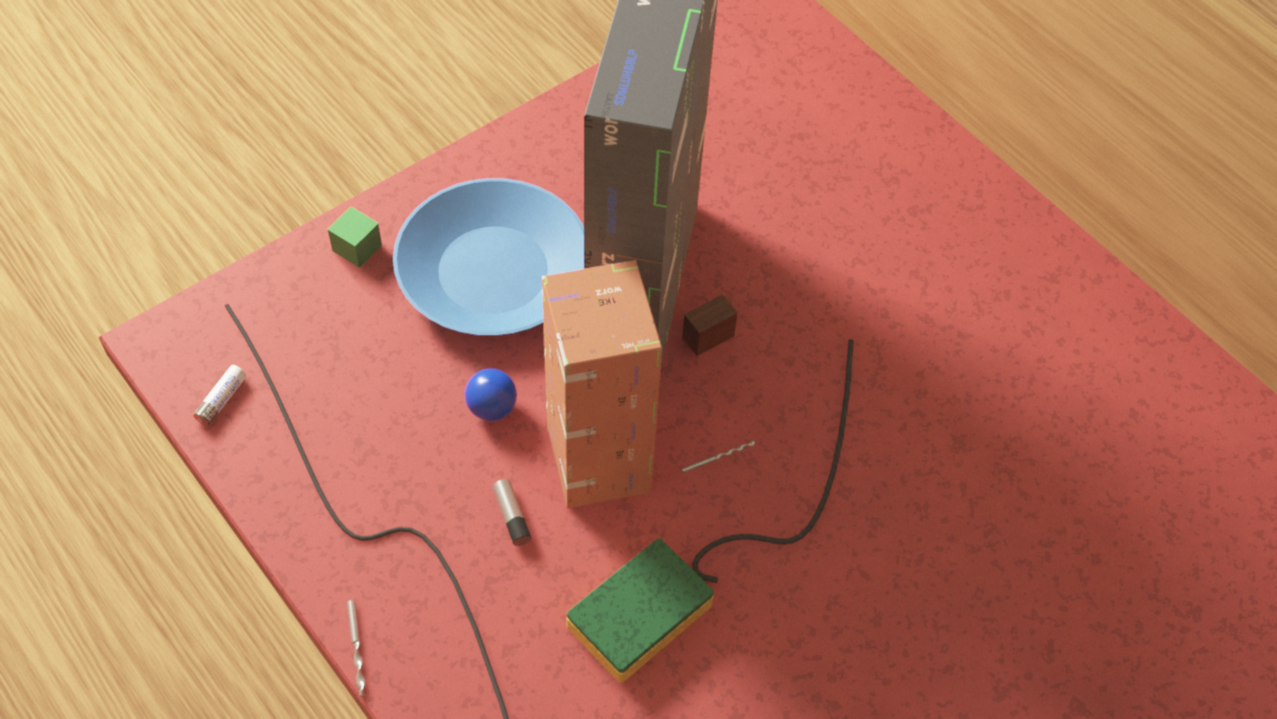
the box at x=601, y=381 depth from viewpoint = 40 inches
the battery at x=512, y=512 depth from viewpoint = 45 inches
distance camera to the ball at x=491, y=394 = 46 inches
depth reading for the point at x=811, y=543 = 45 inches
